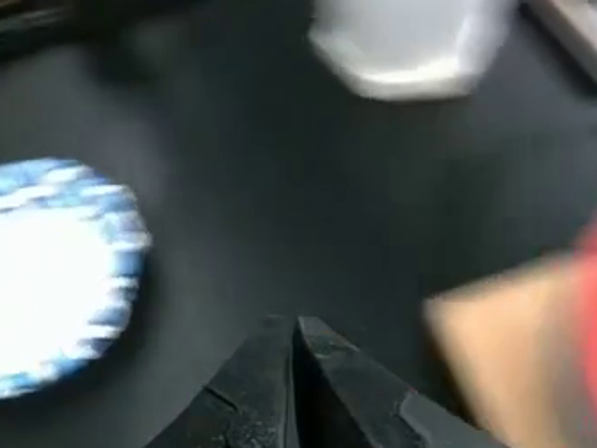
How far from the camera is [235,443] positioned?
61 millimetres

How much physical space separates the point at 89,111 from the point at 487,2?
1.080 ft

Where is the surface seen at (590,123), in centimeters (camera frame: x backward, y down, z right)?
(-45.2, -7.3, 21.3)

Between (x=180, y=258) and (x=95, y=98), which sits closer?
(x=180, y=258)

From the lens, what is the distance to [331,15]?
0.485 metres

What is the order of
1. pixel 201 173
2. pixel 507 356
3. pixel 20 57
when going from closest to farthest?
pixel 507 356, pixel 201 173, pixel 20 57

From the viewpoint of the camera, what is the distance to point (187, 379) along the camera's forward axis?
1.220ft

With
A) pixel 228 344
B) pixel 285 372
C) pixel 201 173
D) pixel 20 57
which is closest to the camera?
pixel 285 372

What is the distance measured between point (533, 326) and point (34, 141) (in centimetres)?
41.5

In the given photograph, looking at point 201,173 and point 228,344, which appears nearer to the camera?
point 228,344

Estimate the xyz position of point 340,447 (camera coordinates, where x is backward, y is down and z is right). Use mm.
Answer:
(-71, 28, 5)

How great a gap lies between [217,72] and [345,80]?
11.2cm

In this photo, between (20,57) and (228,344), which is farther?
(20,57)

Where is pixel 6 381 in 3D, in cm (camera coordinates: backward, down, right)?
(-36.3, 10.4, -19.4)

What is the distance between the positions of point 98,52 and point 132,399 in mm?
337

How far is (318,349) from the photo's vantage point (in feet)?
0.293

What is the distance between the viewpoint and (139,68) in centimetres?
52.4

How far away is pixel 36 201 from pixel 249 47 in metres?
0.230

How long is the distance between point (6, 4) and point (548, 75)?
0.496 m

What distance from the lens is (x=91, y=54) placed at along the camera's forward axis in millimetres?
540

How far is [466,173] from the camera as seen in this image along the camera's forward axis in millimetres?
437

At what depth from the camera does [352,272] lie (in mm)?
403

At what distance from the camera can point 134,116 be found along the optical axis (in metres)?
0.494
